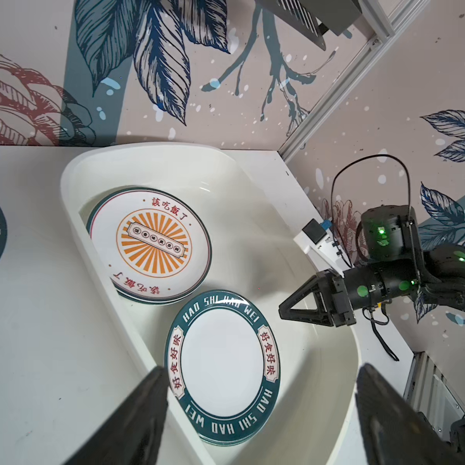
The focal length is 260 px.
To reach the plate at (223, 367), the hand has to go left.
For the fingertips to be even with the plate at (223, 367), the arm must advance 7.5 inches.
